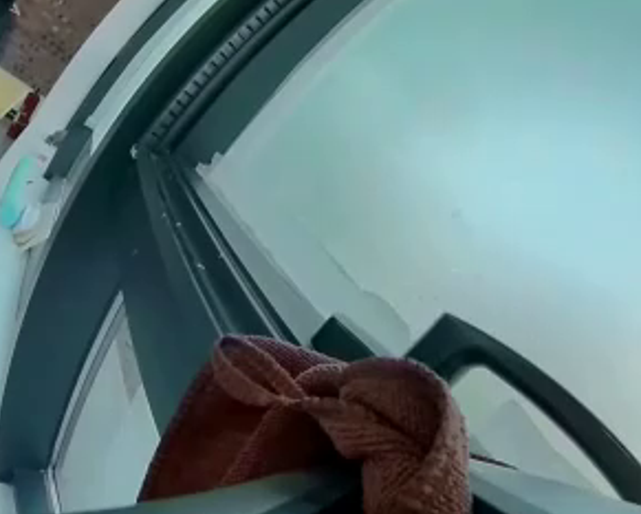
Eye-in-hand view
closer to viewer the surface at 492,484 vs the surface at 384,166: The surface at 492,484.
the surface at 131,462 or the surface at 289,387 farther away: The surface at 131,462.
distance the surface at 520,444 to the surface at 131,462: 67.4 centimetres.
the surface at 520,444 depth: 12.1 centimetres.
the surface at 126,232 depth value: 35.1 centimetres.
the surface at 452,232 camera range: 19.1 centimetres.
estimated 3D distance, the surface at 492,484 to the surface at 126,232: 38.8 centimetres.
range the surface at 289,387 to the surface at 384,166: 19.4 centimetres.
